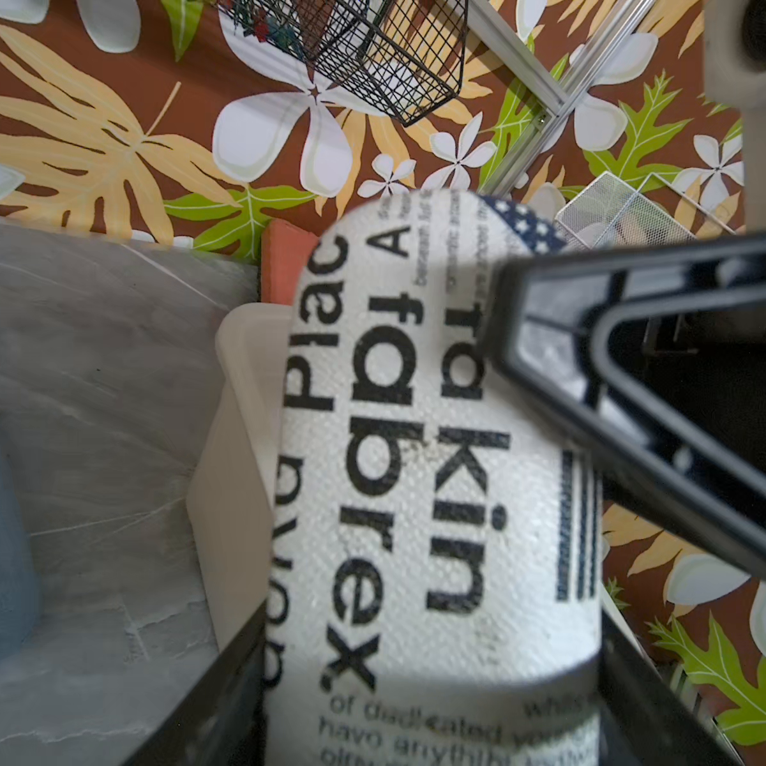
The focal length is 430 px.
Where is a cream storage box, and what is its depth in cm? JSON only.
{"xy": [240, 412], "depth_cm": 22.6}
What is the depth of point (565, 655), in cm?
7.0
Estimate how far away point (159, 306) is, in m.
0.457
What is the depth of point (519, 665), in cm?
6.8
